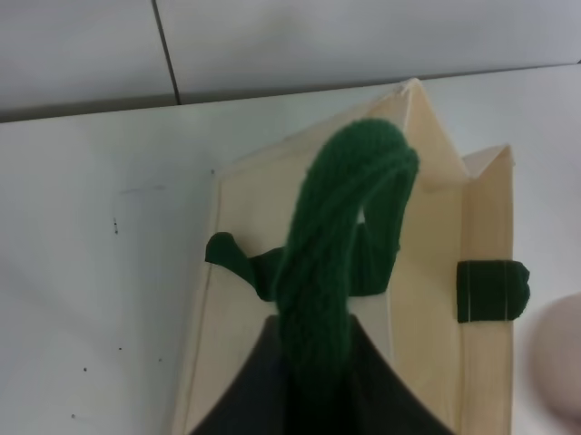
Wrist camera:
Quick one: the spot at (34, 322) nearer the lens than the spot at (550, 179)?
yes
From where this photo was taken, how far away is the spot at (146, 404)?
Approximately 450 mm.
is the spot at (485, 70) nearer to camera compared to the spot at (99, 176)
no
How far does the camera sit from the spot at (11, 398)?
Its depth is about 443 mm.
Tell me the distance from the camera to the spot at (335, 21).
Roughly 472 mm from the viewpoint.
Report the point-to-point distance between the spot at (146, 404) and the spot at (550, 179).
I get 417 mm.
